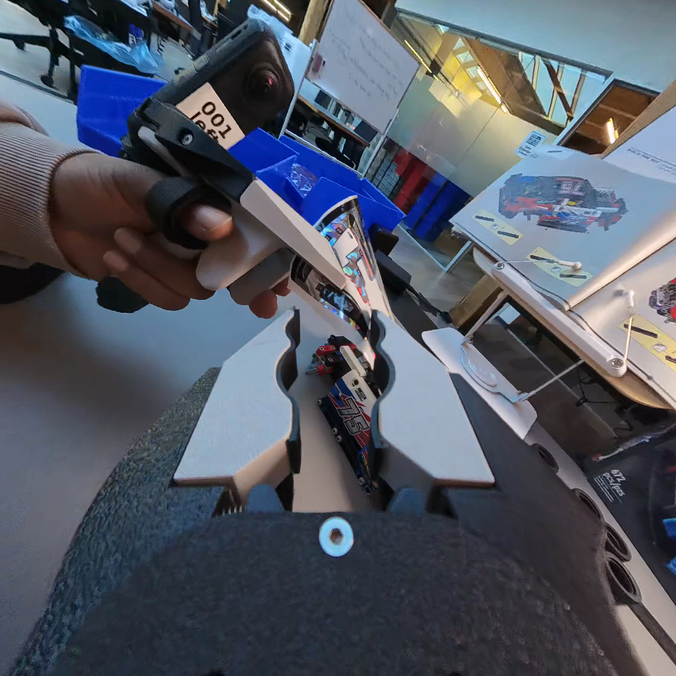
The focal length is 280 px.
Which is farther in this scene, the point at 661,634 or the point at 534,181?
the point at 534,181

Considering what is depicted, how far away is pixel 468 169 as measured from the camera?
3.956m

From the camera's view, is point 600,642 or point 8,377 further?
point 8,377

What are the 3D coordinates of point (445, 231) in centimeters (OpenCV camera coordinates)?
(187.3, -185.5, 492.3)

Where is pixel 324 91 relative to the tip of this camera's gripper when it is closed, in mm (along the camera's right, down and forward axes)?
(-114, -2127, 2306)

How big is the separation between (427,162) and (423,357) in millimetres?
5258

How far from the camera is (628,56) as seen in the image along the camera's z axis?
271.8 cm

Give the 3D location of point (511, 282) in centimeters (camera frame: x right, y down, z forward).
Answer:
(25.9, -8.3, 42.3)

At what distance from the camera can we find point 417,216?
4700 mm

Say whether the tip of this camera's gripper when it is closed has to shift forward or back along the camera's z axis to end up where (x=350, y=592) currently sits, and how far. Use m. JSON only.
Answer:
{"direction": "back", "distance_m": 0.109}

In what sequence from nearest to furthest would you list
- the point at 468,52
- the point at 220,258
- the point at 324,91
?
the point at 220,258, the point at 324,91, the point at 468,52

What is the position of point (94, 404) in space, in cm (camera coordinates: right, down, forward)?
(-16.1, 4.4, 18.8)

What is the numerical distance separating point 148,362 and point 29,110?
47.1 centimetres

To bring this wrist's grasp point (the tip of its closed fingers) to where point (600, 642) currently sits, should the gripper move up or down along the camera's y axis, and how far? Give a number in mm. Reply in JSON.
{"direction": "down", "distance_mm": 59}

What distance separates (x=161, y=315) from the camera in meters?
0.264

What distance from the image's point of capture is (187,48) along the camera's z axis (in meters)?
4.255

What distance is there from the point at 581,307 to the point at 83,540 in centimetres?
49.5

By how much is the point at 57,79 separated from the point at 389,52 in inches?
99.69

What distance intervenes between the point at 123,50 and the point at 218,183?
260.0 cm

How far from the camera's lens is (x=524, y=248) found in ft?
1.415

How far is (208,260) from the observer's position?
5.89 inches

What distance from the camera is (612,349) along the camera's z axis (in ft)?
1.157

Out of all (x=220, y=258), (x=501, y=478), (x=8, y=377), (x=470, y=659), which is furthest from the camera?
(x=8, y=377)

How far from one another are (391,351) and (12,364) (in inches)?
9.42

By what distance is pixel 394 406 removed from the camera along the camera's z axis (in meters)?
0.080

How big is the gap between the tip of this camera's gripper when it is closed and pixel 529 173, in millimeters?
506

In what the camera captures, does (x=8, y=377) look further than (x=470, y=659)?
Yes
